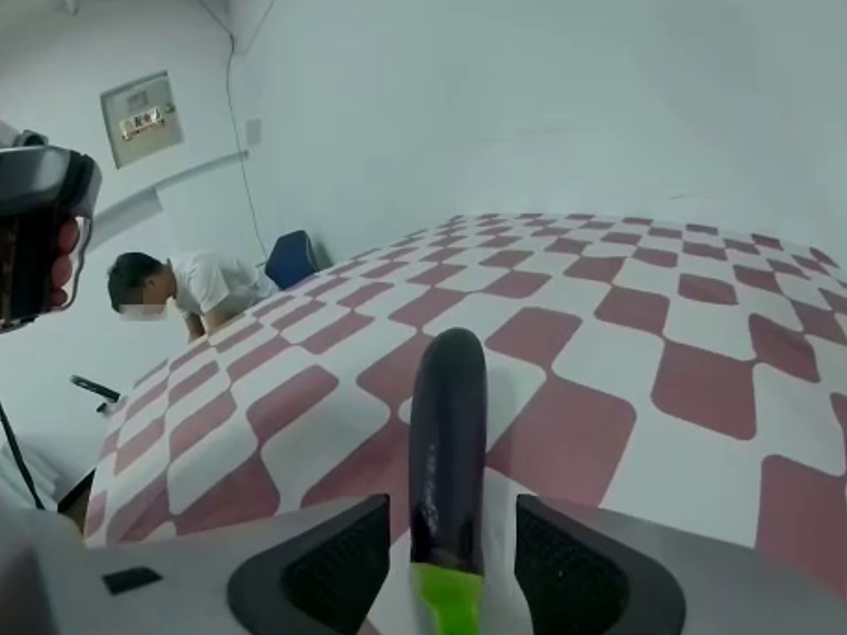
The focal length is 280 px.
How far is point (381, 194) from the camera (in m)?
1.011
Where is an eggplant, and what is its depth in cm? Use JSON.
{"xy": [446, 439], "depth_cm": 11.6}
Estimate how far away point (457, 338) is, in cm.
14.3
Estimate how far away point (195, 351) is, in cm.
38.5
